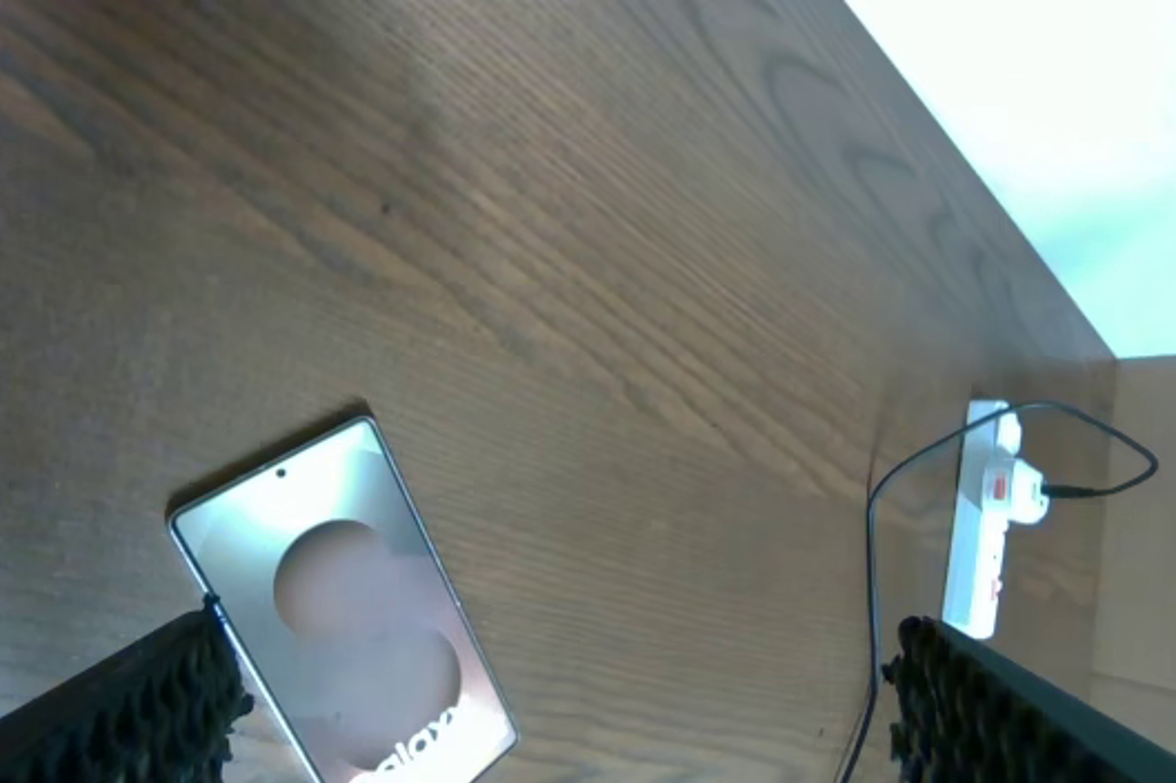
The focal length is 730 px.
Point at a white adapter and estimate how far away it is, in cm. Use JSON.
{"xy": [1003, 499], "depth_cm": 59.2}
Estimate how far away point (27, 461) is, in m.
0.215
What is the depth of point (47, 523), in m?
0.218
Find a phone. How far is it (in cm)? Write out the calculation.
Pixel: (305, 543)
Edge pixels: (258, 680), (449, 585)
Apparent span = sqrt((449 - 258)^2 + (680 - 585)^2) = 213 px
Real span ≈ 7.7 cm
Distance from the camera = focal length * real span / apparent span = 730 * 7.7 / 213 = 26.4 cm
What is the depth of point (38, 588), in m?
0.217
